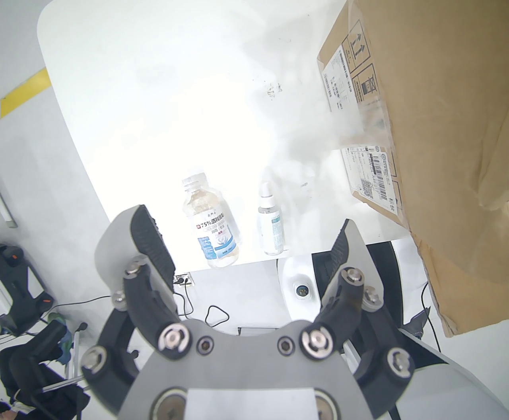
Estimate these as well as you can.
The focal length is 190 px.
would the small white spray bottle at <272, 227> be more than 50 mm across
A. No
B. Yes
A
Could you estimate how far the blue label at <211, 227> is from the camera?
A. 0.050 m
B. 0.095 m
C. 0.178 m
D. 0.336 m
D
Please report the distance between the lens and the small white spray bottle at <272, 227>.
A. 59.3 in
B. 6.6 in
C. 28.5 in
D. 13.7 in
D
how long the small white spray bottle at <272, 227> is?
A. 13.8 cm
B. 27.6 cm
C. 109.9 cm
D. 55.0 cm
A
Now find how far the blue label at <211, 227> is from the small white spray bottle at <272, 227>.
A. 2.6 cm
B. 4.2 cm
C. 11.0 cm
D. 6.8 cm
C
